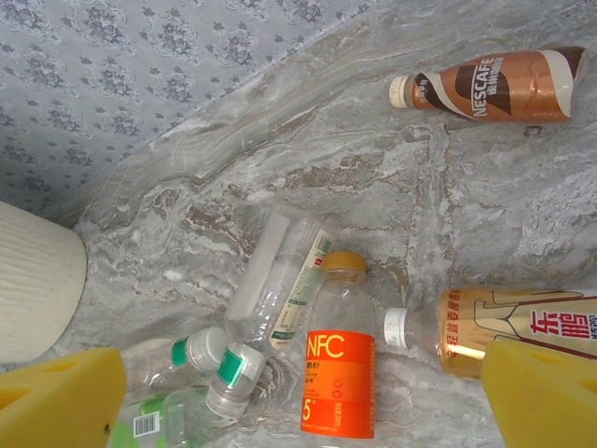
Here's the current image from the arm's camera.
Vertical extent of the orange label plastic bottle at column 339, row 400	0.063 metres
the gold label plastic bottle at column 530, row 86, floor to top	0.063 metres
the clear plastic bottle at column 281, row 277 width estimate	0.066 metres
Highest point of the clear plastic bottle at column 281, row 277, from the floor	0.061 metres
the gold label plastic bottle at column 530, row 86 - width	0.055 metres
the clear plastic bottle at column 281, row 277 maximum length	0.238 metres
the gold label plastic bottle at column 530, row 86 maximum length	0.160 metres
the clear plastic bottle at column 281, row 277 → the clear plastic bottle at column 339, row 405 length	0.116 metres
